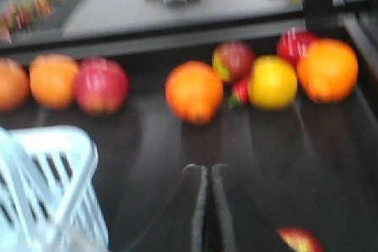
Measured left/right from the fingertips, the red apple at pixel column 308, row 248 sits 8.3cm right.
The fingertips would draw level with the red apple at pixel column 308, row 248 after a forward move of 19.0cm.
